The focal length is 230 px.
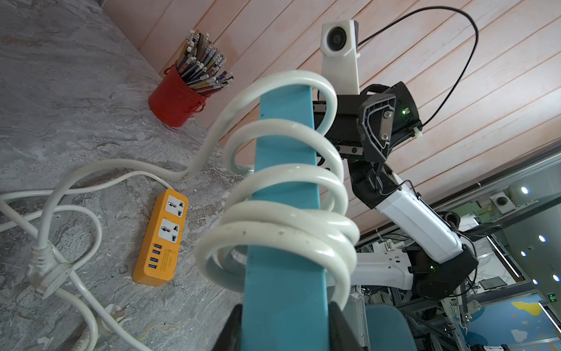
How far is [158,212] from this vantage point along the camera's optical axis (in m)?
0.416

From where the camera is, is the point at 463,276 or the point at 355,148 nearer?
the point at 355,148

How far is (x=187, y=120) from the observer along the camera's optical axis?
63.4 centimetres

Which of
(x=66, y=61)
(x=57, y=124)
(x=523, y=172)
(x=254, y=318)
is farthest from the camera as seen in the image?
(x=523, y=172)

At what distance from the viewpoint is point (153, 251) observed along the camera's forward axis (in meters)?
0.372

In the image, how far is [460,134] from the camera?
2.048 ft

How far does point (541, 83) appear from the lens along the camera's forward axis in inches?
21.26

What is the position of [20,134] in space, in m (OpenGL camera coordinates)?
(-0.366, 0.054, -0.344)

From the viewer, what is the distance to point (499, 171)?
2.076 feet

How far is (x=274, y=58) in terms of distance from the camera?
635 mm

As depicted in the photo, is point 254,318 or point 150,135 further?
point 150,135

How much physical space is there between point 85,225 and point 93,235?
0.018 m

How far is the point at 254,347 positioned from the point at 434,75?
71.2cm

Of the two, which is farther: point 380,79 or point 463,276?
point 380,79

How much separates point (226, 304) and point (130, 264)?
19.3cm

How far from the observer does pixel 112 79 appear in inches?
20.12

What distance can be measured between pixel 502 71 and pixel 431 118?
179mm

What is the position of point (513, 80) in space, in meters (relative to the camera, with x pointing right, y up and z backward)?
(0.573, 0.217, -0.551)

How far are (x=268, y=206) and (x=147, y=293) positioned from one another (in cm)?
38.5

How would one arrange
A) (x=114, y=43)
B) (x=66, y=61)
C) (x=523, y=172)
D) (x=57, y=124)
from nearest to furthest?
(x=57, y=124), (x=66, y=61), (x=114, y=43), (x=523, y=172)

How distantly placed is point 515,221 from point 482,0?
1.538 ft

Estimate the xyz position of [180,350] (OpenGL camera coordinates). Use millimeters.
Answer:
(-157, -257, -363)

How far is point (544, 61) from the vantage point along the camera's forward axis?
52.4cm
